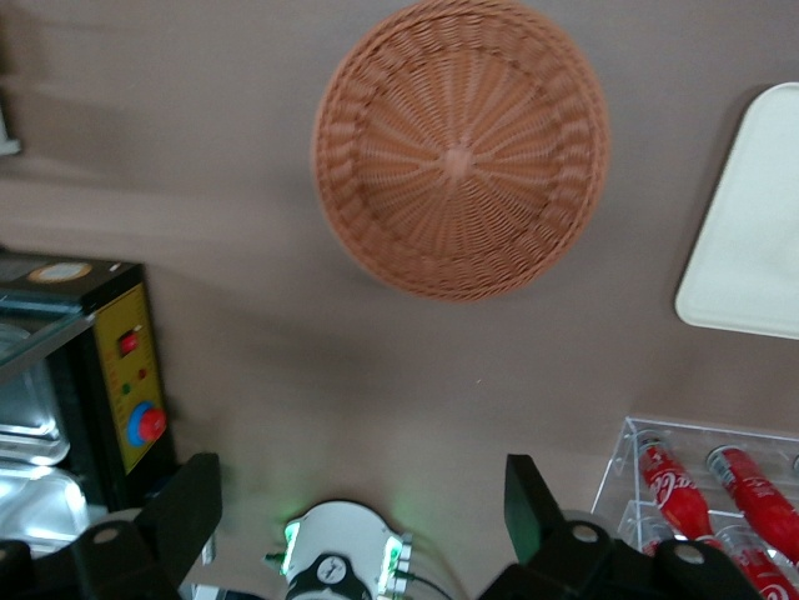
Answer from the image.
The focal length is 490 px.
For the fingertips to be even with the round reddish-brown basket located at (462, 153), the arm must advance 38.9 centimetres.
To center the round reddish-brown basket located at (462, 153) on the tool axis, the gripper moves 7.9 centimetres right and 15.5 centimetres up.
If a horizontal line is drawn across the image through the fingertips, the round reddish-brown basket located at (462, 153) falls above it.
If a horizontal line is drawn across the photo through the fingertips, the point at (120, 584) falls below it.
